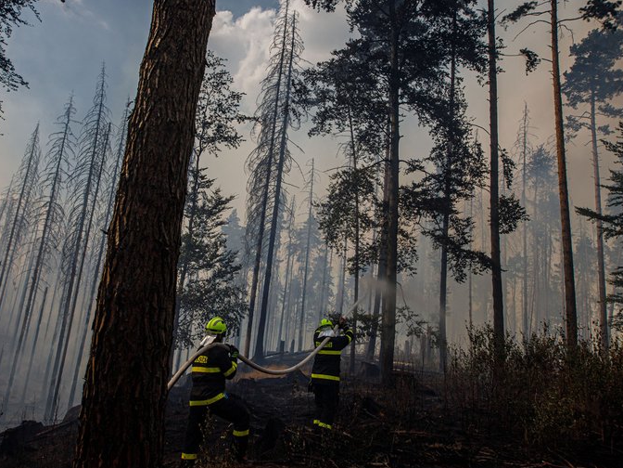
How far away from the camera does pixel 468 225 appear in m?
16.2

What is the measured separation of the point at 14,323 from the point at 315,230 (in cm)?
6527

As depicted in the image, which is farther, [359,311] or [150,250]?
[359,311]

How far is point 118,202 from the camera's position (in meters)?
2.54

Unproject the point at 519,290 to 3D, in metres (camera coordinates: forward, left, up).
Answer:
(74.13, -39.74, -10.57)

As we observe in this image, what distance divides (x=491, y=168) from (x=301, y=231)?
43.8 m

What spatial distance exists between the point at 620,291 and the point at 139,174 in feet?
252

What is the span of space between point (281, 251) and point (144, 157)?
57.8 m

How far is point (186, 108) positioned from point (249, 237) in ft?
75.0

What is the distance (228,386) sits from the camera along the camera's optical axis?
16.5m

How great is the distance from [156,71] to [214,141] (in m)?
15.5

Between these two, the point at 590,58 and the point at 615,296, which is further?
the point at 590,58

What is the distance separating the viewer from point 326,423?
20.5 ft

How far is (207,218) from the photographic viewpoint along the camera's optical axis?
18335 mm

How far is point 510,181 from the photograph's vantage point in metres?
14.3

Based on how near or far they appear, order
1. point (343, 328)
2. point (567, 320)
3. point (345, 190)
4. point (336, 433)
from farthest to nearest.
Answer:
point (345, 190) → point (567, 320) → point (343, 328) → point (336, 433)

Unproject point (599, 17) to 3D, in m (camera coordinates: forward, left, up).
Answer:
(13.58, -10.34, 7.95)

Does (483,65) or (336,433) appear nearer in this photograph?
(336,433)

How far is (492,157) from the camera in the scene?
47.4ft

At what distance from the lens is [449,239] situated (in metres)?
14.7

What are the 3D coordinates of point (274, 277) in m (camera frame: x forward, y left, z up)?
(58.12, 6.52, -7.04)

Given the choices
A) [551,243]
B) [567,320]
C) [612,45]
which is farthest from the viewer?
[551,243]

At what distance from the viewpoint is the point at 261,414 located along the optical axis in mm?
8640
